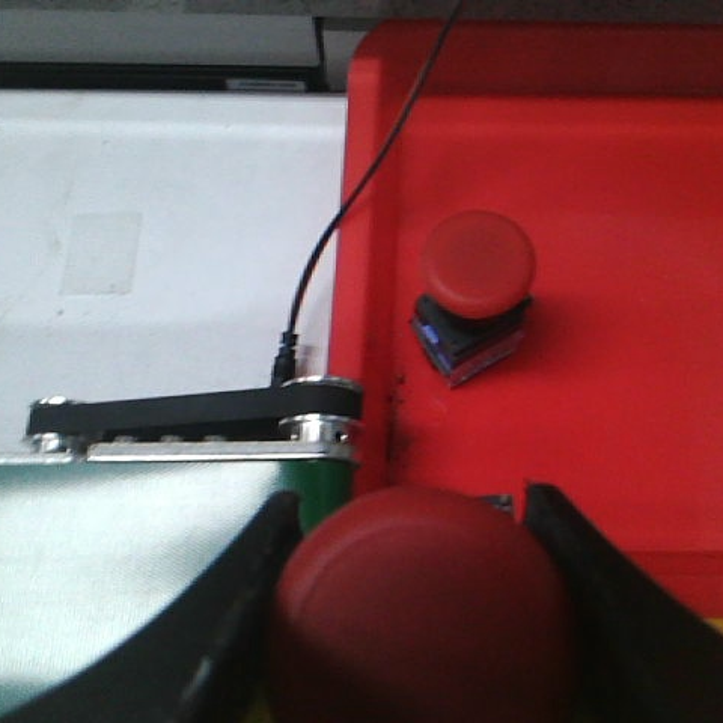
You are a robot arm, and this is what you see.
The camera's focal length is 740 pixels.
Confirm or deny: the red button at (479, 256) is wider than 0.019 metres. -> yep
Which of the red button at (479, 256) and the red tray is at the greater distance from the camera? -> red tray
